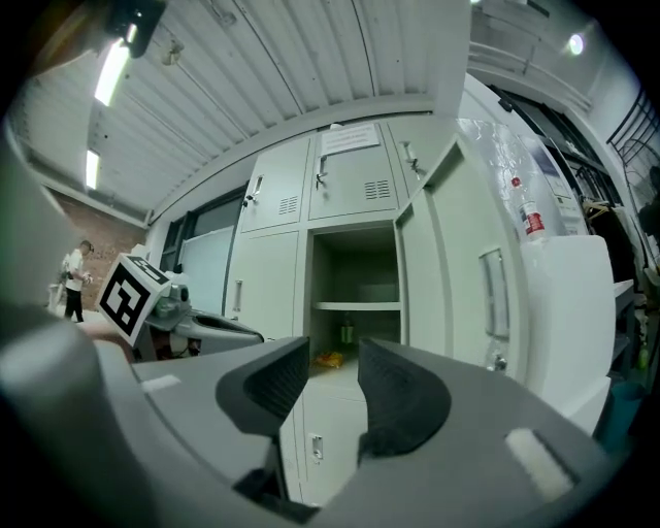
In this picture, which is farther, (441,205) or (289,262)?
(289,262)

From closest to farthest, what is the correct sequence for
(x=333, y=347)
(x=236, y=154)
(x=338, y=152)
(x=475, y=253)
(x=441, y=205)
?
(x=475, y=253) → (x=441, y=205) → (x=338, y=152) → (x=333, y=347) → (x=236, y=154)

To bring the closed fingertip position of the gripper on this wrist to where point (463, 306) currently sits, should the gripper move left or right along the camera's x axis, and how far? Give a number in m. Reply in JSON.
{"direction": "right", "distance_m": 0.182}

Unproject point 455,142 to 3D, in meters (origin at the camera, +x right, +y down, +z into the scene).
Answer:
(0.161, -0.156, 0.142)

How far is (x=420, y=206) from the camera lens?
0.834 ft

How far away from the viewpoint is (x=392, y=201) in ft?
1.27

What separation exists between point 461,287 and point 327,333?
1.661 feet

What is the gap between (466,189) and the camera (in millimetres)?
152

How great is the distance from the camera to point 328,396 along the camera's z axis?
1.037ft

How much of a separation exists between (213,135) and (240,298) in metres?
2.09

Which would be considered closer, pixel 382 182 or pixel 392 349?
pixel 392 349

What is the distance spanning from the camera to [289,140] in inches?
51.05

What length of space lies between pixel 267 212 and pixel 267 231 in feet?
0.25

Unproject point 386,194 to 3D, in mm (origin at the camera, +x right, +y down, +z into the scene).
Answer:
(148, -186, 397)

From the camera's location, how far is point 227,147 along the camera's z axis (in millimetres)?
1472

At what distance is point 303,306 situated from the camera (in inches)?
15.48

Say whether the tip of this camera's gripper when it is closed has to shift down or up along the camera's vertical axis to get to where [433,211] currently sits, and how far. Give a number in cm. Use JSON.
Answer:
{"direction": "up", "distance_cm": 13.6}

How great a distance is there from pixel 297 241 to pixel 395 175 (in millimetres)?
346

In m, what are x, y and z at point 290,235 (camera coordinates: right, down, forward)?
(-0.127, -0.080, 0.458)

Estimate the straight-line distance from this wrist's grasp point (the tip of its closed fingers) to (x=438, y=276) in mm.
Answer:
204

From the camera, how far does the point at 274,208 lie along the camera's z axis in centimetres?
50.8

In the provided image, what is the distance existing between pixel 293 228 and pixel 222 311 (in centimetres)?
145.0

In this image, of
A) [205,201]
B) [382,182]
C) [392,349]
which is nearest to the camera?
[392,349]

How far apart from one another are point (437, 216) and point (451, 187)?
0.05 m

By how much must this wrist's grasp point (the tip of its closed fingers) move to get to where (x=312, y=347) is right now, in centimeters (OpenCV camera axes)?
(-5.4, 21.4, 34.6)

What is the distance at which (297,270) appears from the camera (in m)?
0.42
